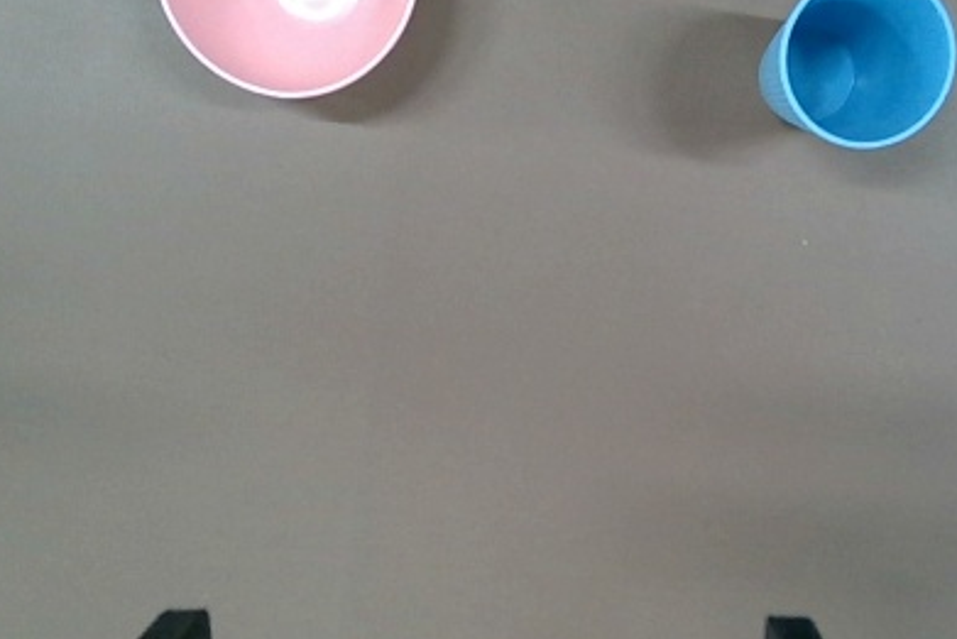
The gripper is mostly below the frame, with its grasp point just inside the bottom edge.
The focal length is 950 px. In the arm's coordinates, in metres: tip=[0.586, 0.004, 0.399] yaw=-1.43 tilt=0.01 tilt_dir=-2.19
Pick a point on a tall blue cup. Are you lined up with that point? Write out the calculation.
Tall blue cup: pixel (867, 57)
Spot straight below the gripper: (530, 311)
Error right in the image ~ 0.190 m
Error up in the image ~ 0.144 m
Image right, in the arm's axes = (cos(yaw), sin(yaw)) = (cos(-1.43), sin(-1.43)) = (0.140, -0.990)
Image up, in the arm's axes = (-sin(yaw), cos(yaw)) = (0.990, 0.140)
Move = error right * image right + error up * image up = 0.190 * (0.140, -0.990) + 0.144 * (0.990, 0.140) = (0.169, -0.168) m
Goal = tip + move = (0.586, 0.004) + (0.169, -0.168) = (0.755, -0.164) m
Distance to move = sqrt(0.169**2 + (-0.168)**2) = 0.238 m
Lined up (within 0.02 m)? 0.238 >= 0.02, so no
